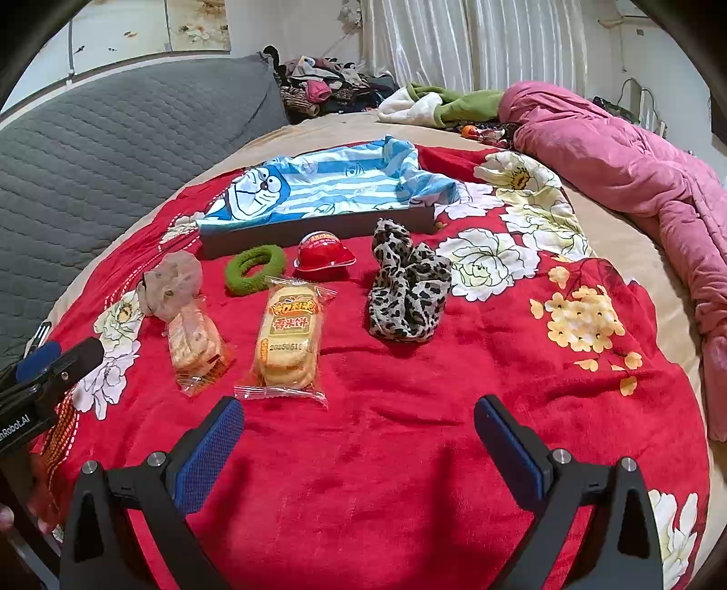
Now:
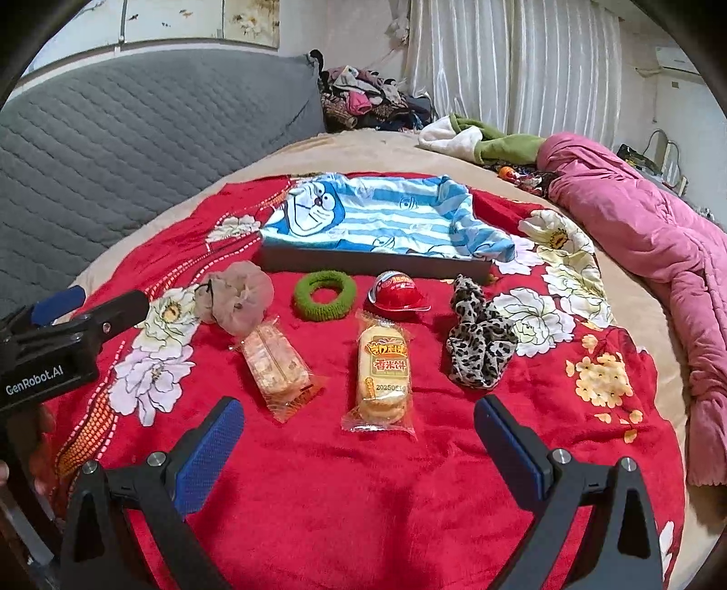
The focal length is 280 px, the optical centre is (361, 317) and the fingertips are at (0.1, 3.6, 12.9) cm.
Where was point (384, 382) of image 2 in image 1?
[280, 341]
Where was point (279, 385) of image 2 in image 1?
[186, 358]
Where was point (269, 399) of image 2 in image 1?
[180, 375]
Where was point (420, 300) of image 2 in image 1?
[345, 255]
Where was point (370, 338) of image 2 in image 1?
[276, 299]
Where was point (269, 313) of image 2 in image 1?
[199, 295]
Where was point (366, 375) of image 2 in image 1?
[264, 337]
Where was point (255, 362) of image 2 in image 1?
[173, 341]
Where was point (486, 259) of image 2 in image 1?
[426, 205]
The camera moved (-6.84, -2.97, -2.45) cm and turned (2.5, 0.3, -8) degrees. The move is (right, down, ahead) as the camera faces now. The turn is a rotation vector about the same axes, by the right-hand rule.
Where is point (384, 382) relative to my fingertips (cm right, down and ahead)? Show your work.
In image 1: (280, 341)
Lens distortion: small
Corrected for the turn = (280, 341) rotated by (-2.5, -0.3, 8) degrees = (275, 342)
Parallax in x = 275 − 384 = -109 px
Pixels from centre = 275 − 361 = -86 px
Depth = (focal length × move right − pixels from centre × move ahead) ÷ parallax = (280 × (-6.84) − (-86) × (-2.45)) ÷ (-109) = (-1915.2 − 210.7) ÷ (-109) = -2125.9 ÷ (-109) = 19.5 cm
Right of the camera = (x − centre x) × depth ÷ focal length = (384 − 361) × 19.5 ÷ 280 = 1.6 cm
Down from the camera = (y − centre y) × depth ÷ focal length = (382 − 317) × 19.5 ÷ 280 = 4.5 cm
From the fingertips = (right, down, depth) − fingertips = (1.6, 4.5, 19.5) − (0.1, 3.6, 12.9) = (1.5, 0.9, 6.6) cm
Between the fingers? no
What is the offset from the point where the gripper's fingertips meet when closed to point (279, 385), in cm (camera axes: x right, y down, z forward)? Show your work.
In image 1: (186, 358)
Lens distortion: too large to triangulate
Depth ≈ 19.0 cm
Right of the camera ≈ -5.8 cm
Down from the camera ≈ 4.8 cm
From the fingertips = (right, down, depth) − fingertips = (-5.8, 4.8, 19.0) − (0.1, 3.6, 12.9) = (-5.9, 1.2, 6.1) cm
Between the fingers? no
